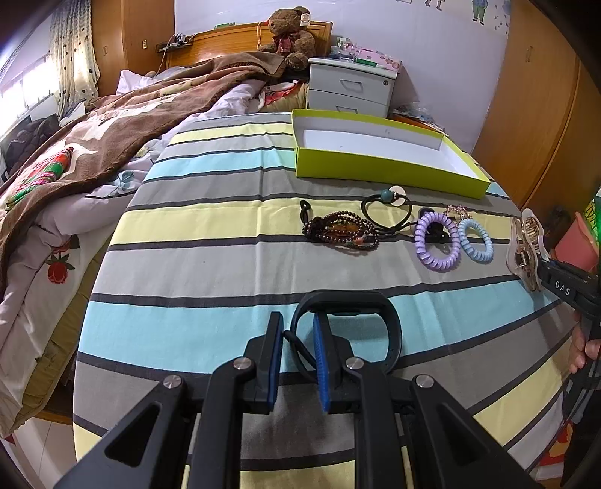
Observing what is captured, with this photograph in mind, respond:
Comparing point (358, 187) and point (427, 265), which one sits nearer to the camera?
point (427, 265)

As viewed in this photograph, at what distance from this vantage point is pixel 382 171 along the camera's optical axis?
0.732ft

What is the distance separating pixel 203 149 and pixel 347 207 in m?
0.209

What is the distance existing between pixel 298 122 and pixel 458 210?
9.98 inches

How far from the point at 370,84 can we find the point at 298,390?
1.096 m

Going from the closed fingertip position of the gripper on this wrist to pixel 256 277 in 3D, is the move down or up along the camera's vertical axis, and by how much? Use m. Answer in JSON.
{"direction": "up", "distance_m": 0.022}

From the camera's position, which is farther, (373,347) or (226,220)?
(226,220)

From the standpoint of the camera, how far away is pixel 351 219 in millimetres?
186

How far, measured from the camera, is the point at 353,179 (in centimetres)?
23.5

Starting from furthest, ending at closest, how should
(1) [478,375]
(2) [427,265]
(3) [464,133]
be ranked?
(3) [464,133], (2) [427,265], (1) [478,375]

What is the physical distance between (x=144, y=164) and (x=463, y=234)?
1.816ft

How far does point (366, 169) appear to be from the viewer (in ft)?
0.727

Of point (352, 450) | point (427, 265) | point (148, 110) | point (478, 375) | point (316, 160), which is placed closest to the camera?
point (352, 450)

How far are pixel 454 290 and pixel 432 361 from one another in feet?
0.223

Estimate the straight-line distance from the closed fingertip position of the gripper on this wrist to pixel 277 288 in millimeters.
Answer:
30

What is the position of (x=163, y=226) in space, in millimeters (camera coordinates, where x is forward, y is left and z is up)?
(181, 120, 29)

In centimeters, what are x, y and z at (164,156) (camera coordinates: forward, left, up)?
(26.2, 18.6, 14.4)

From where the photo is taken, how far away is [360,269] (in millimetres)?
166

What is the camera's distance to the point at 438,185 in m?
0.236

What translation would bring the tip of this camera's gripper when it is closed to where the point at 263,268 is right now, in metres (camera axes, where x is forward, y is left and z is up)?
(0.031, 0.024, 0.028)

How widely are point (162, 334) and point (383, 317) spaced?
0.140 m

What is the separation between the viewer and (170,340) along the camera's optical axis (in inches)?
4.89

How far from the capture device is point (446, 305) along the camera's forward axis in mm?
150

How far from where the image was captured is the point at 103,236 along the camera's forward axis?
13.93 inches

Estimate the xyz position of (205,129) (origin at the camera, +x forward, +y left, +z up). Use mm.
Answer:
(318, 152, 215)

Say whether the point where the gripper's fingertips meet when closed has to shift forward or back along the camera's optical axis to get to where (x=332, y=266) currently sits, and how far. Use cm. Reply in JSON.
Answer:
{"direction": "forward", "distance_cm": 3.6}

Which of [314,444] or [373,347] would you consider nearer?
[314,444]
